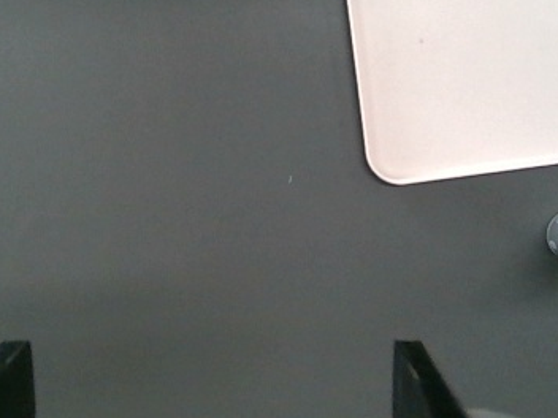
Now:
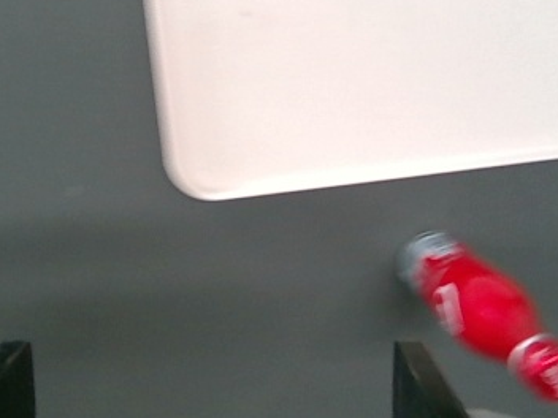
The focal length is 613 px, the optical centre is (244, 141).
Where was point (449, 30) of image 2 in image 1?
out of view
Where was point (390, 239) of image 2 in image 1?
[540, 216]
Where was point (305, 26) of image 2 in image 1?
[468, 49]
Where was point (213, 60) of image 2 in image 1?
[398, 77]
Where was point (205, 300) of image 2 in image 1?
[392, 263]
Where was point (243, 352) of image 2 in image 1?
[422, 306]
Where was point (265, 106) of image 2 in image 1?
[438, 112]
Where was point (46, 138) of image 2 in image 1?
[274, 139]
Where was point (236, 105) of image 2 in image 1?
[416, 111]
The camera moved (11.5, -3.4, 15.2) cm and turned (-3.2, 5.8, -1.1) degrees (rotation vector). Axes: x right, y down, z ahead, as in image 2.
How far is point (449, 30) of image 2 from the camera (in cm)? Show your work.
Same point in image 1: out of view, so can't triangulate
Depth ≈ 46.9 cm
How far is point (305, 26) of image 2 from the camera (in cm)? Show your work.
Same point in image 1: (468, 49)
Lens distortion: small
With the camera's turn undone = (468, 49) rotated by (3.2, -5.8, 1.1) degrees = (404, 21)
Disparity in x = 404 − 305 = 99 px
Pixels from centre = 404 − 244 = 160 px
Depth = (focal length × move right − pixels from centre × move ahead) ÷ disparity = (613 × 11.5 − 160 × 15.2) ÷ 99 = (7049.5 − 2432) ÷ 99 = 4617.5 ÷ 99 = 46.6 cm
